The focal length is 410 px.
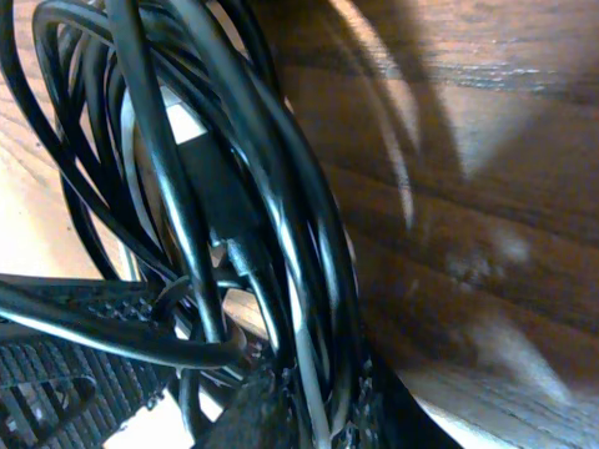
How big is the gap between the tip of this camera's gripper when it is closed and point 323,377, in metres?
0.021

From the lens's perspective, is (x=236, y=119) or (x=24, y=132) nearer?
(x=236, y=119)

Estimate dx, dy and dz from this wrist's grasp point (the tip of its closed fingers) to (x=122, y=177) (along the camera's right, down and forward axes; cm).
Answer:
(-5.6, -4.8, 2.7)

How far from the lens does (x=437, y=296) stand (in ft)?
0.247

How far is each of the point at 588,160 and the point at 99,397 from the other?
97 mm

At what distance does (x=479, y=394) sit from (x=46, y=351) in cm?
8.4

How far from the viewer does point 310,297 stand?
0.070 meters

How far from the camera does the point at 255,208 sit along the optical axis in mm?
74

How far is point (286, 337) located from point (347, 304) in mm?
14

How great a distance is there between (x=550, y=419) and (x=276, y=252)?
5.6cm

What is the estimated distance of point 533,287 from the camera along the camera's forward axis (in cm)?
6.2

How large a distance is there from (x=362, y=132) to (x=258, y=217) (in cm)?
2.4

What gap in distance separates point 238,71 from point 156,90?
1.3 cm

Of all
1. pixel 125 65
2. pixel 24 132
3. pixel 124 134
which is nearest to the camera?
pixel 125 65

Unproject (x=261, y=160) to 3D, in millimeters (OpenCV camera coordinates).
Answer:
(-6, -10, 66)

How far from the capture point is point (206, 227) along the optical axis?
7.4 cm

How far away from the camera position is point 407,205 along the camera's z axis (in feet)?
0.238

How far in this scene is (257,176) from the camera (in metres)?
0.067

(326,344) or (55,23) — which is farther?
(55,23)

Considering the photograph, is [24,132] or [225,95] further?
[24,132]

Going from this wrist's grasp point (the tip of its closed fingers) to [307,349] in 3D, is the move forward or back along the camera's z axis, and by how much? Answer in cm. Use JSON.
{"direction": "back", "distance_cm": 2.2}

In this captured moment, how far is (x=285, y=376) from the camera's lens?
78 millimetres

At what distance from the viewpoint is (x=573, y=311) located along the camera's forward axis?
59 mm

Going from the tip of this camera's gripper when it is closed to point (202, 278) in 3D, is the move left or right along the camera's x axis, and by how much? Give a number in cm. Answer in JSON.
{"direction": "left", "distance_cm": 2.1}

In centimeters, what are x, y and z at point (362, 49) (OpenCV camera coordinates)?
(1.1, -3.0, 6.8)

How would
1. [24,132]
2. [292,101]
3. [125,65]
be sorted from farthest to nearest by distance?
[24,132] > [292,101] > [125,65]

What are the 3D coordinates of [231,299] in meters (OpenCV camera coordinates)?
(-0.021, 0.023, 0.125)
